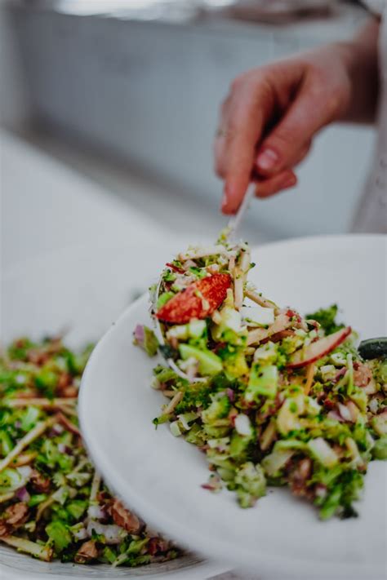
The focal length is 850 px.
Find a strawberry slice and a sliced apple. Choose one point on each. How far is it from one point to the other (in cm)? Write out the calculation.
Strawberry slice: at (196, 300), depth ~ 35.4 cm
Sliced apple: at (318, 348), depth ~ 35.9 cm
Difference across the image ~ 5.5 cm
Depth difference = 35.9 - 35.4 = 0.5 cm
Distance = sqrt(difference across the image**2 + depth difference**2) = sqrt(5.5**2 + 0.5**2) = 5.5 cm
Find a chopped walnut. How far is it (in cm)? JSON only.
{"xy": [126, 518], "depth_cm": 40.5}
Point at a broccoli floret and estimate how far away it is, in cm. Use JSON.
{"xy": [250, 484], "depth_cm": 34.3}
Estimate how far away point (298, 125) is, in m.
0.53
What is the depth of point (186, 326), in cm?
34.7
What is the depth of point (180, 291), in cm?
35.8
